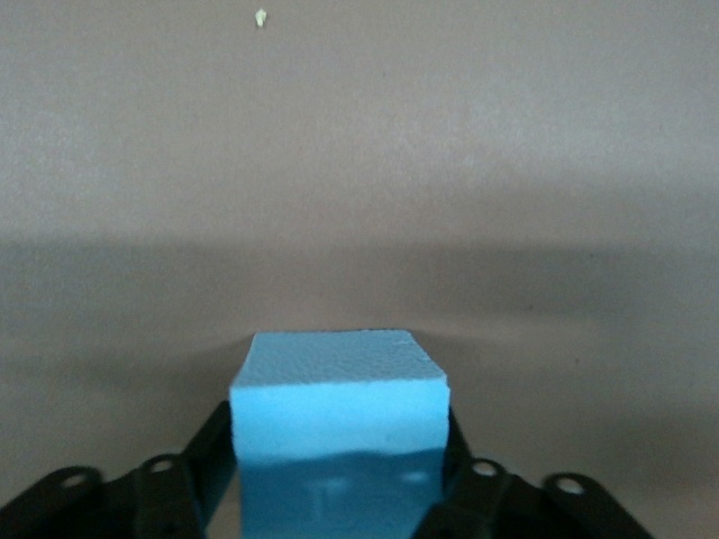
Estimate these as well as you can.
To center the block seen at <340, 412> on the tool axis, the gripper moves 4 mm right and 27 mm up.
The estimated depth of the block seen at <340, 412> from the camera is 122 mm.
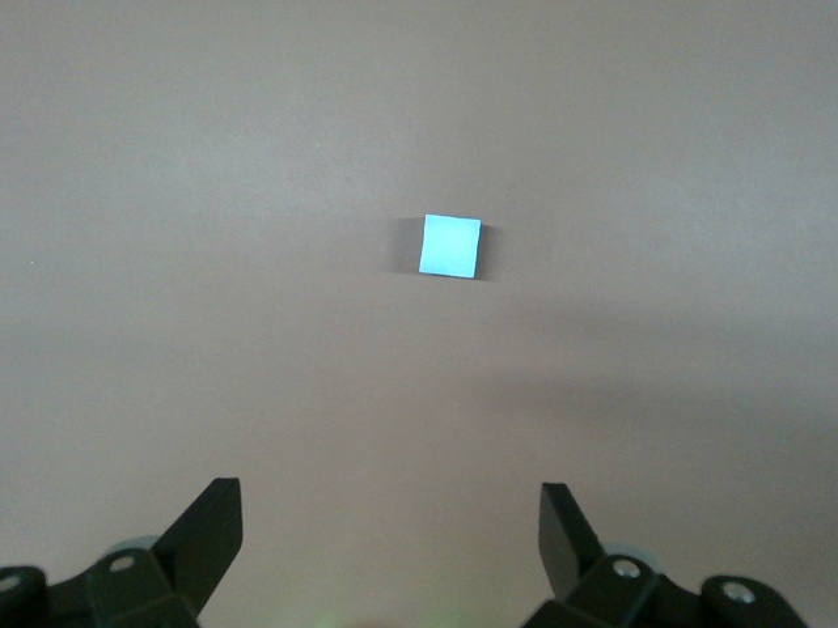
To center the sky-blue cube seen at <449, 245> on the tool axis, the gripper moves 38 mm right and 108 mm up.
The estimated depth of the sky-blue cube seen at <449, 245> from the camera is 538 mm.
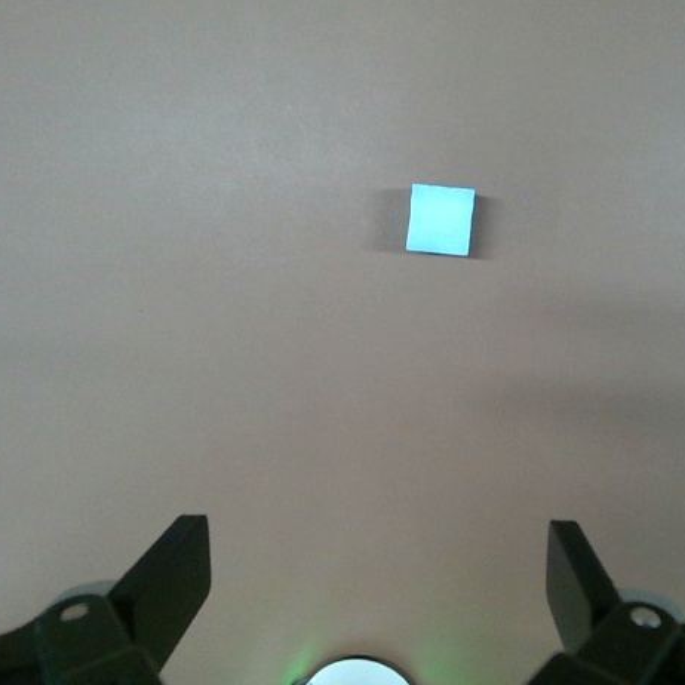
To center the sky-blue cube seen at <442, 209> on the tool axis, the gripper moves 35 mm right and 146 mm up.
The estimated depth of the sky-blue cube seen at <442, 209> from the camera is 536 mm.
